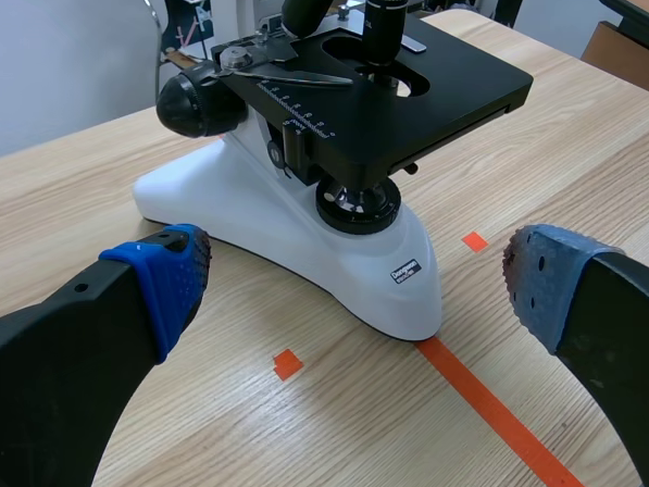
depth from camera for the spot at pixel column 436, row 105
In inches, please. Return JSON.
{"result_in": 8.8}
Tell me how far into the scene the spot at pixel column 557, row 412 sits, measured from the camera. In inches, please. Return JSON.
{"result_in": 12.1}
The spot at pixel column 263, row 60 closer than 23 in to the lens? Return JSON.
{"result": true}
